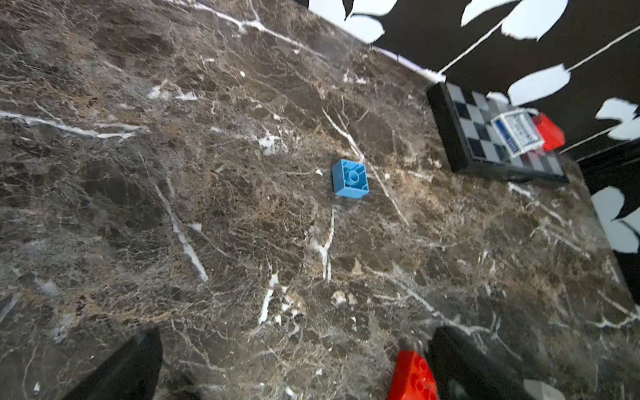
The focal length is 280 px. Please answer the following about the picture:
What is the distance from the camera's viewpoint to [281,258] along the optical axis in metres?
0.26

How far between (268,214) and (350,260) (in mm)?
96

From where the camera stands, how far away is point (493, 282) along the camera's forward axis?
401mm

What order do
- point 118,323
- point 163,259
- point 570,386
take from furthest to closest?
point 570,386 → point 163,259 → point 118,323

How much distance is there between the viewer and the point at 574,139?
2.237 feet

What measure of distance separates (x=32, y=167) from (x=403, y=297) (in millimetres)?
342

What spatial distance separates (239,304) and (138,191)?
0.12 metres

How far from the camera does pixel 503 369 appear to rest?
1.164 feet

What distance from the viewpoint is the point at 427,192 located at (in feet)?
1.31

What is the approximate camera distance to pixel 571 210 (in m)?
0.59

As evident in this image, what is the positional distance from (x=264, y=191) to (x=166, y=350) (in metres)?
0.14

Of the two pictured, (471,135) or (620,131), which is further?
(620,131)

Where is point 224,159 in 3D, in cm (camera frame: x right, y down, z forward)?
(-9.3, -3.7, 26.3)

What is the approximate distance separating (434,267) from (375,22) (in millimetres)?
369

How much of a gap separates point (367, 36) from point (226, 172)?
1.220 ft

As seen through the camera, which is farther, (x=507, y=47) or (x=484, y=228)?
(x=507, y=47)

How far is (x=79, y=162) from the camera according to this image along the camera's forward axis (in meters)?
0.20

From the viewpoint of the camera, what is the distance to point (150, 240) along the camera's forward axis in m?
0.21

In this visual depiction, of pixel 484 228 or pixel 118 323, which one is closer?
pixel 118 323

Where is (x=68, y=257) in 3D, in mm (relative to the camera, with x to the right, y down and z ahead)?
(-172, 37, 180)

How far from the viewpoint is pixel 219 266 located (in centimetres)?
23.0

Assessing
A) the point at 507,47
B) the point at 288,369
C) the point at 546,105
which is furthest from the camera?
the point at 546,105

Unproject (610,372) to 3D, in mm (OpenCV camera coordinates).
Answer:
(401, 223, 459)
